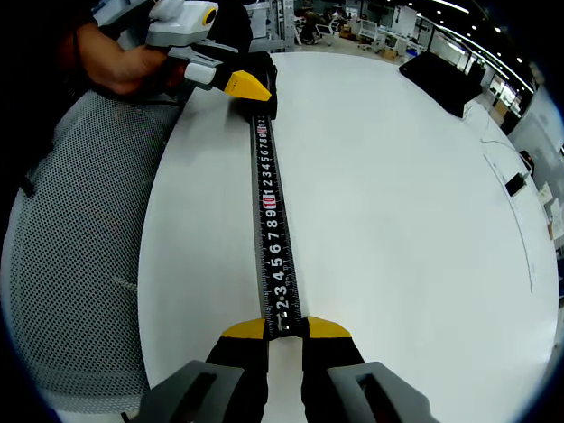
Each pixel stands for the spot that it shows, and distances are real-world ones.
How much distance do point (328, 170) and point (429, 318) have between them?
173 mm

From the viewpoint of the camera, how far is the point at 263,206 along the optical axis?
14.5 centimetres

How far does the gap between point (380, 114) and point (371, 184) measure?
14.1 cm

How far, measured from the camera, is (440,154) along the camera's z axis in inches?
7.66

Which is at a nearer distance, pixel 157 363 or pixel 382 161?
pixel 157 363

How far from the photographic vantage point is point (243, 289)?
134 mm

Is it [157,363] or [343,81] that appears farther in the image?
[343,81]

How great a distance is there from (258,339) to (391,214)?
0.151 meters

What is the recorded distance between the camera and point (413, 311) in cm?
11.5

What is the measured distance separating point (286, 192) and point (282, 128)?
3.65 inches

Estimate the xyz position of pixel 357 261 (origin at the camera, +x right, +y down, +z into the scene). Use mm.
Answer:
(60, 39, 139)

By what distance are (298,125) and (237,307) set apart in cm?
20.3

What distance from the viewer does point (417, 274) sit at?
0.424ft

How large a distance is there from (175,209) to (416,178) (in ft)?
0.851

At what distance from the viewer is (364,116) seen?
0.225 m

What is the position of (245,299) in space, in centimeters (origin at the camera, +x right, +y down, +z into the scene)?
(-2.8, 6.5, 13.0)

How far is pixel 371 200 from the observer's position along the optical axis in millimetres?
164

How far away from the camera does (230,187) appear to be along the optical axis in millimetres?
177

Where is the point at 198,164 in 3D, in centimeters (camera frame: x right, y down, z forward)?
(-9.3, -5.3, 19.4)

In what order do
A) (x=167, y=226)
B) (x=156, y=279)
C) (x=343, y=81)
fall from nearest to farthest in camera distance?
(x=156, y=279) → (x=167, y=226) → (x=343, y=81)

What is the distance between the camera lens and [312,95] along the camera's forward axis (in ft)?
0.827

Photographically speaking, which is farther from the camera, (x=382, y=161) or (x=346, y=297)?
(x=382, y=161)

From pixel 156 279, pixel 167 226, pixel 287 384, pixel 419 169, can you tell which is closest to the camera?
pixel 287 384
